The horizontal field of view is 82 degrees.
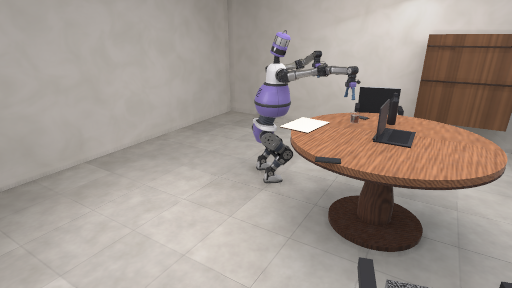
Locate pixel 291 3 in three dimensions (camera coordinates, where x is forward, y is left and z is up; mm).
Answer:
(4728, -568, 2246)

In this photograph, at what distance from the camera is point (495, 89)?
3.480 meters

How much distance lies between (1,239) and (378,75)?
464.6 cm

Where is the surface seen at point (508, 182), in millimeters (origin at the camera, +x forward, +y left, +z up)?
(3082, -2632, -401)

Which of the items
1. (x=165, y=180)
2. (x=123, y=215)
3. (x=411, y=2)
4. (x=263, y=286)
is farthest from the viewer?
(x=411, y=2)

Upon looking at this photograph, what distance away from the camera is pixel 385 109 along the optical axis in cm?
214.6

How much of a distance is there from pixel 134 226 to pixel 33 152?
164.4 centimetres

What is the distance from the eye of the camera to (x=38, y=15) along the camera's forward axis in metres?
2.937

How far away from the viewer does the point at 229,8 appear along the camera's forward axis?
5.337 meters

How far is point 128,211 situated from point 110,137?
161.1 centimetres

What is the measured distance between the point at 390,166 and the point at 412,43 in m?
3.100

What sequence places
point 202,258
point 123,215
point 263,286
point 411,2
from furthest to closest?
point 411,2 → point 123,215 → point 202,258 → point 263,286

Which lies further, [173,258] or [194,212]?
[194,212]

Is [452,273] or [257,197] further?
[257,197]

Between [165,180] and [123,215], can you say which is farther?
[165,180]

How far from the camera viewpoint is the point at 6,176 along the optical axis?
295.0 cm

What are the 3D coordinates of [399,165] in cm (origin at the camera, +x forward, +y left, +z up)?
(169.9, -82.4, -12.3)

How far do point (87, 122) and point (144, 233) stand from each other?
194.2cm

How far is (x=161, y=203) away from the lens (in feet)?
8.925

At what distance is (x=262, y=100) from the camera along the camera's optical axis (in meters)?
2.845

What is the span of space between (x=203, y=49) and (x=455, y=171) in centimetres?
431.0

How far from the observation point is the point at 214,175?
325.6cm

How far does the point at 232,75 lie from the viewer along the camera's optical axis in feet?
18.833
